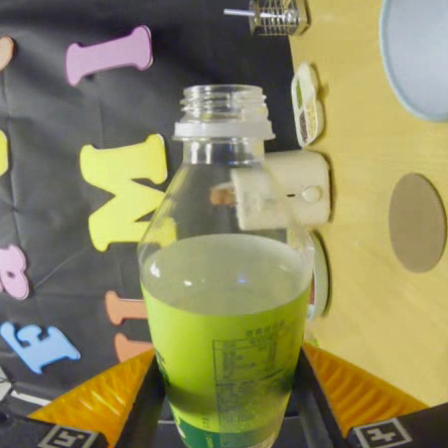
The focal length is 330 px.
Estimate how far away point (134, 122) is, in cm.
80.6
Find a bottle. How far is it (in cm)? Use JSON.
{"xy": [227, 251], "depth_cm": 9.6}
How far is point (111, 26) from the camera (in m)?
0.732
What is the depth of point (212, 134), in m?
0.099
